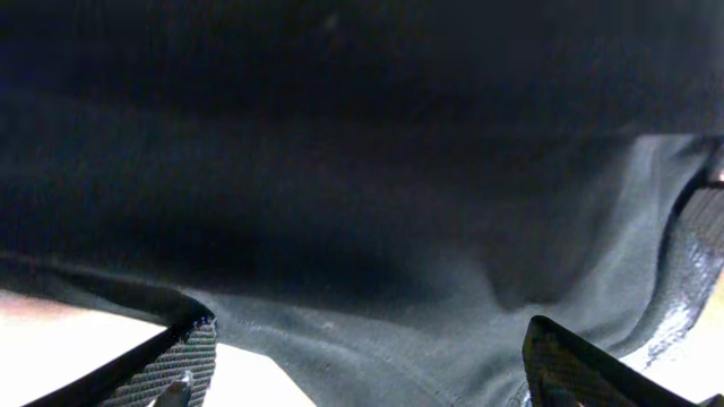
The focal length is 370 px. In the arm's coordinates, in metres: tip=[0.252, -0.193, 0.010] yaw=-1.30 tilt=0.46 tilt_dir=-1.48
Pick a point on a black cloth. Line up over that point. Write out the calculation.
Black cloth: pixel (413, 197)
Going straight down, the gripper lands at: (329, 280)
Offset right in the picture: about 0.028 m
Offset up in the picture: about 0.022 m
Picture right, in the arm's axes = (cos(yaw), sin(yaw)) = (cos(-1.30), sin(-1.30)) = (0.267, -0.964)
Picture up, in the arm's axes = (-sin(yaw), cos(yaw)) = (0.964, 0.267)
Move = offset right * picture right + offset up * picture up = 0.028 * (0.267, -0.964) + 0.022 * (0.964, 0.267) = (0.029, -0.021) m
Target = tip + move = (0.252, -0.193) + (0.029, -0.021) = (0.281, -0.214) m
Length of the move = sqrt(0.029^2 + (-0.021)^2) = 0.036 m
Lined up already (within 0.02 m)? 0.036 >= 0.02, so no
